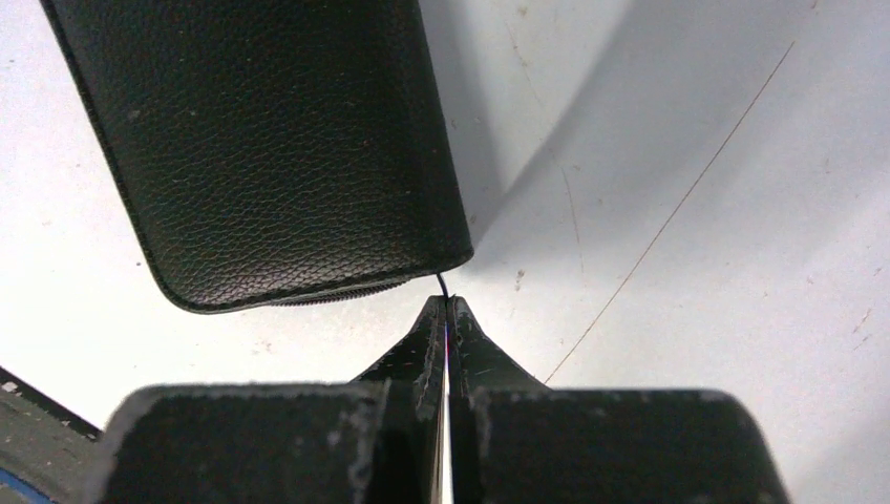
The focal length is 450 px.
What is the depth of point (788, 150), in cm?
12.9
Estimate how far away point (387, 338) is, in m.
0.174
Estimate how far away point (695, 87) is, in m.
0.128
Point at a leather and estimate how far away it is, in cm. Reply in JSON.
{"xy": [260, 102], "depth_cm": 12.9}
